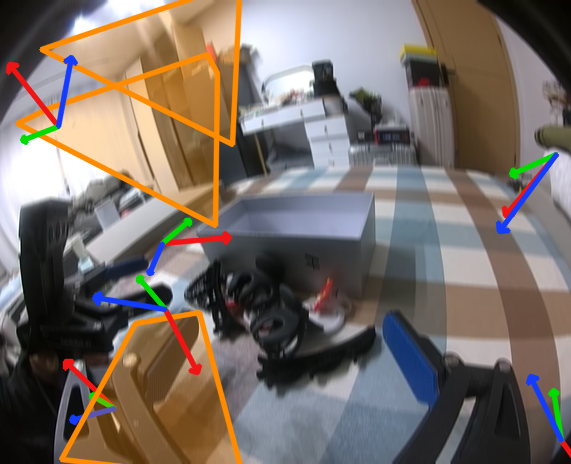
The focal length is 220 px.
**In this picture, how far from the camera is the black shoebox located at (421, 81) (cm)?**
104.6

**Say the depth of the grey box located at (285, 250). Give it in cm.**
19.0

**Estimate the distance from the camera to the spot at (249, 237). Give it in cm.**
20.3

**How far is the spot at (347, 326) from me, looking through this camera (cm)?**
16.8

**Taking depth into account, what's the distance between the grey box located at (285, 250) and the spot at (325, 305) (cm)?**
5.8

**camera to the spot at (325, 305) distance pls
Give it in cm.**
17.6

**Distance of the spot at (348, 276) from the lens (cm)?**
17.5

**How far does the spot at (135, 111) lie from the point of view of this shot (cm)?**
208.3

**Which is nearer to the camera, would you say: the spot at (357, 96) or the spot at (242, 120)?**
spot at (357, 96)

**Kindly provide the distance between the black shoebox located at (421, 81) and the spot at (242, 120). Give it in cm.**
158.0

